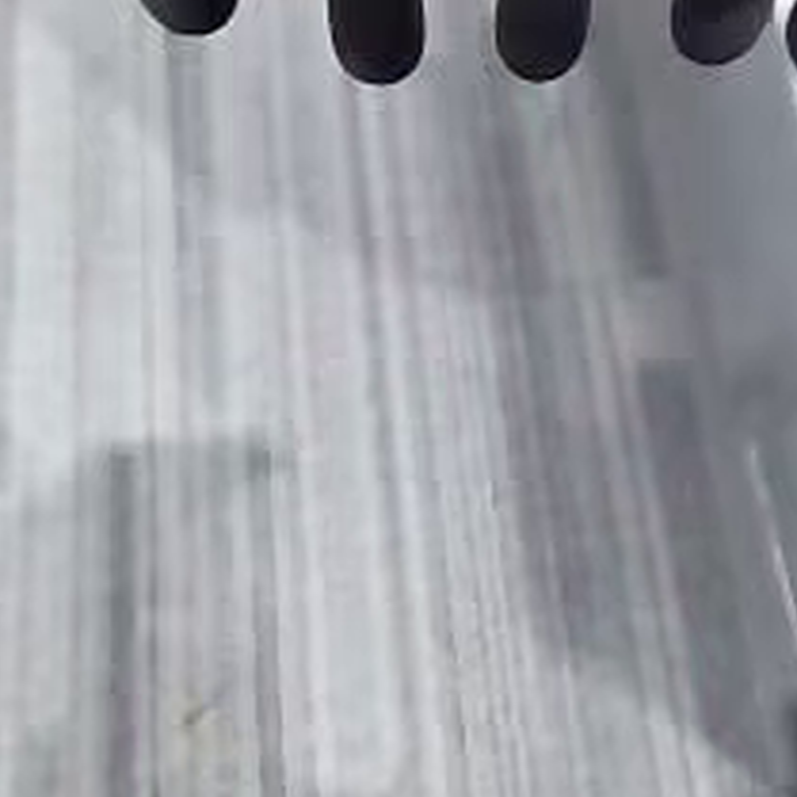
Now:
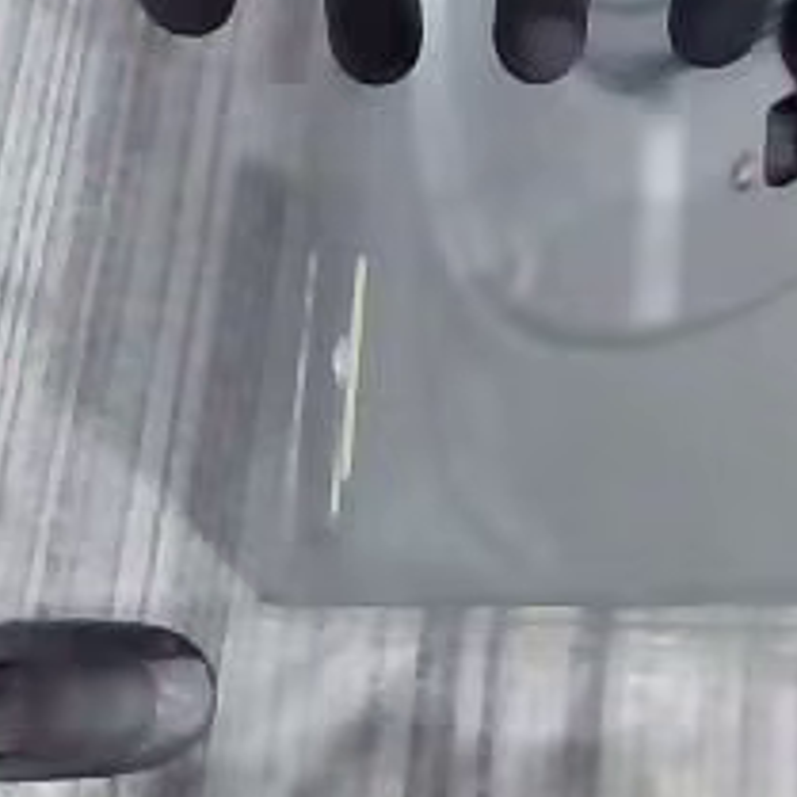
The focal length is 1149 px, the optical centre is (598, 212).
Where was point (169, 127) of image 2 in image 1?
[567, 357]
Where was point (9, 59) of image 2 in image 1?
[413, 338]
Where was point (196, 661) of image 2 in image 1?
out of view
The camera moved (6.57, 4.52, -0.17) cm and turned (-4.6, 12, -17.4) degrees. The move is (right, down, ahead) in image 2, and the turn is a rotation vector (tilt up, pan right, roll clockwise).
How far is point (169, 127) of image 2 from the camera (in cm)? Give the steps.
Same point in image 1: (567, 357)
Lens distortion: small
Without the rotation = (567, 357) rotated by (4.6, -12, 17.4) degrees = (296, 215)
Shift in x = 296 - 169 = 127 px
Pixels from centre = 296 - 598 = -302 px
Depth = (focal length * move right - pixels from centre * move ahead) / shift = (1149 * 6.57 - (-302) * (-0.17)) / 127 = (7548.93 - 51.34) / 127 = 7497.59 / 127 = 59.0 cm
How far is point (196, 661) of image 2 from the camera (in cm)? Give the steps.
Same point in image 1: out of view, so can't triangulate
Depth by eye ~ 52.7 cm
